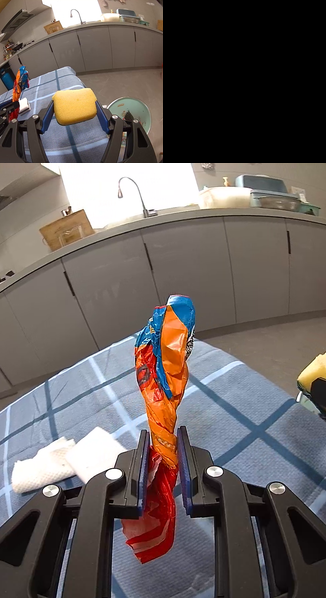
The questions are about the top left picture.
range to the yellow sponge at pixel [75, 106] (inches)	4.0
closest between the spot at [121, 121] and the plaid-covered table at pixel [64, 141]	spot at [121, 121]
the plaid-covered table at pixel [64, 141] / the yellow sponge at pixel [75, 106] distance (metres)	0.105
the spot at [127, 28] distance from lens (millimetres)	724
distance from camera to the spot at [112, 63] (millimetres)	1080
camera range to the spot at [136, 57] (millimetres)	952
